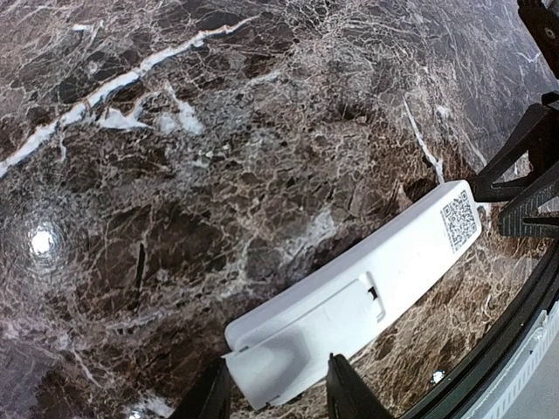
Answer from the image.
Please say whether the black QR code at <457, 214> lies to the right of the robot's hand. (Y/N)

Y

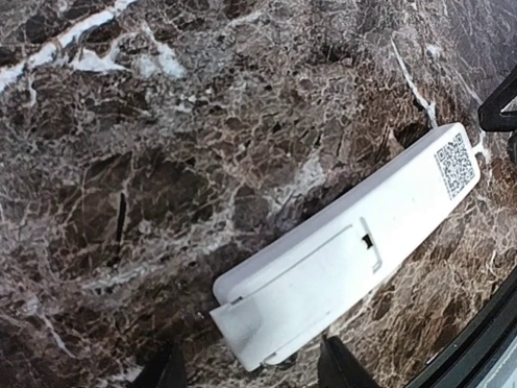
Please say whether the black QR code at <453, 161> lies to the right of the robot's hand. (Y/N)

Y

